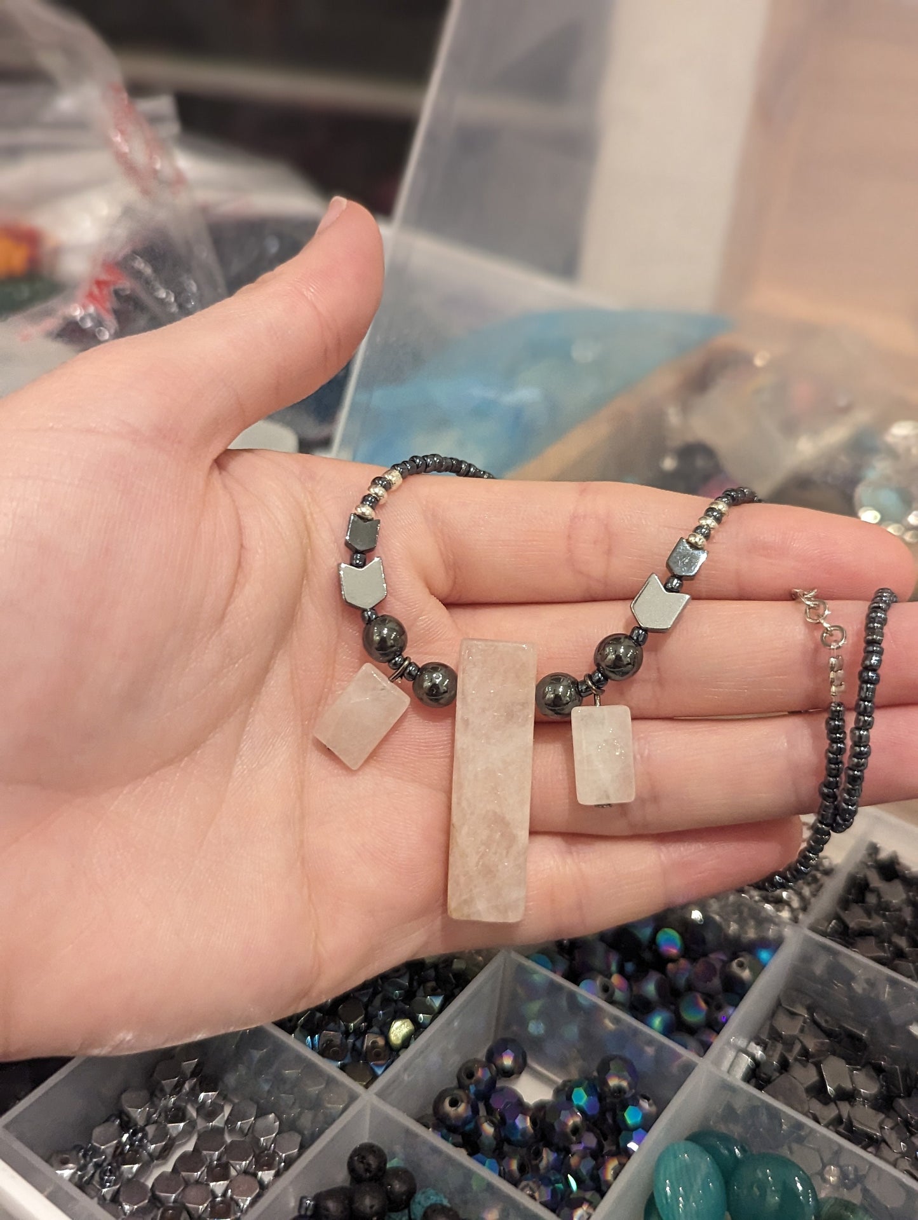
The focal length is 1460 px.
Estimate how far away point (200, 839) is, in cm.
21.2
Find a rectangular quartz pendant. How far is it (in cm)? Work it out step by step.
Pixel: (492, 781)
Endpoints: (484, 920), (496, 642)
Apparent size = sqrt((496 - 484)^2 + (920 - 642)^2) = 278 px
Real size: about 4.2 cm
Distance = focal length * real size / apparent size = 1460 * 4.2 / 278 = 22.1 cm
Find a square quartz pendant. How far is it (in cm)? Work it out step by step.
Pixel: (361, 716)
Endpoints: (333, 753), (388, 678)
Apparent size = sqrt((388 - 333)^2 + (753 - 678)^2) = 93 px
Real size: about 1.4 cm
Distance = focal length * real size / apparent size = 1460 * 1.4 / 93 = 22.0 cm
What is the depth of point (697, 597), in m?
0.23
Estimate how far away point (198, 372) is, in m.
0.21
